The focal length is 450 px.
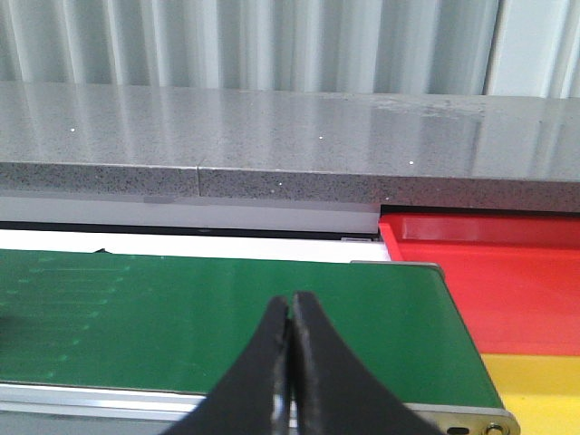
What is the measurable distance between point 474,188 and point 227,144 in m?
0.322

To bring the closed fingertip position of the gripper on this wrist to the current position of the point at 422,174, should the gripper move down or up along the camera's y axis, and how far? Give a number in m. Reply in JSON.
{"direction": "up", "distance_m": 0.070}

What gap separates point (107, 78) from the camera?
992 millimetres

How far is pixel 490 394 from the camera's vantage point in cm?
25.5

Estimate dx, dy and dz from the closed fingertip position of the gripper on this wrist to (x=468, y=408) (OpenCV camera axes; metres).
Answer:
(0.095, 0.077, 0.128)

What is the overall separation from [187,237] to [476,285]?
34.5 cm

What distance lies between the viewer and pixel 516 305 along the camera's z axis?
441 millimetres

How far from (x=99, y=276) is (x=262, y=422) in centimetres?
32.9

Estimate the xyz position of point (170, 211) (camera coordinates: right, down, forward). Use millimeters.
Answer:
(-149, 6, 573)

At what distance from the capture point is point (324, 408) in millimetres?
66

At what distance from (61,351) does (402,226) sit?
399 mm

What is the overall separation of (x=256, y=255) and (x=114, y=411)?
292mm

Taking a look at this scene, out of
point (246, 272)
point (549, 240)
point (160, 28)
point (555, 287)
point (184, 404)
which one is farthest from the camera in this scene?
point (160, 28)

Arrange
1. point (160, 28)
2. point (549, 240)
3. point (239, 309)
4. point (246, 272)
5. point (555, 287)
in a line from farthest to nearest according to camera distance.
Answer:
1. point (160, 28)
2. point (549, 240)
3. point (555, 287)
4. point (246, 272)
5. point (239, 309)

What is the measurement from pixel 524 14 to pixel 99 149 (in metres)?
0.827

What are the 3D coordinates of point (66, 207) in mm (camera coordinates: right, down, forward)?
(-282, 1, 575)

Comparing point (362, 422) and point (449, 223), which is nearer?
point (362, 422)

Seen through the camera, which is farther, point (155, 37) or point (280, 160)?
point (155, 37)

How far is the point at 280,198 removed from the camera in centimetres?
54.1

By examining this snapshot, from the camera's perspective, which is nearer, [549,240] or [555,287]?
[555,287]

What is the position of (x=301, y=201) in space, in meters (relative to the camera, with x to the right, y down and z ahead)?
(0.017, -0.006, 0.544)

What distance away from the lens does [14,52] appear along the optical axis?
3.121ft

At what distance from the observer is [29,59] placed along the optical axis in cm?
96.4

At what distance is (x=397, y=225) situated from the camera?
553mm

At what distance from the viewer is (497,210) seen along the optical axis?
539 mm

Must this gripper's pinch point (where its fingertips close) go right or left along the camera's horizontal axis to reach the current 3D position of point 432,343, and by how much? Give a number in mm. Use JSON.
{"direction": "right", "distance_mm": 92}

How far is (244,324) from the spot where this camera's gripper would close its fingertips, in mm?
199
